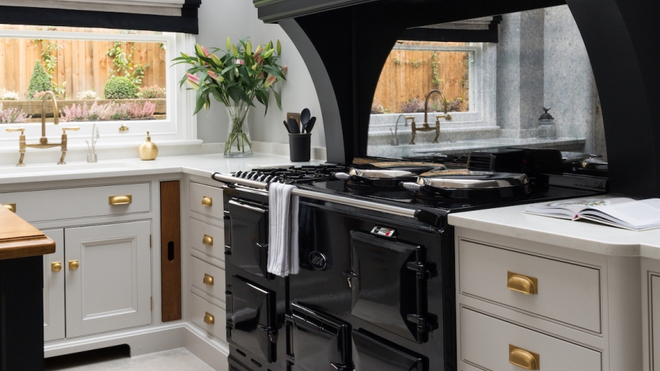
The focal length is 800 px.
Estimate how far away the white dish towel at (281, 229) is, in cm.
289.5
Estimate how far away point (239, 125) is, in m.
4.50
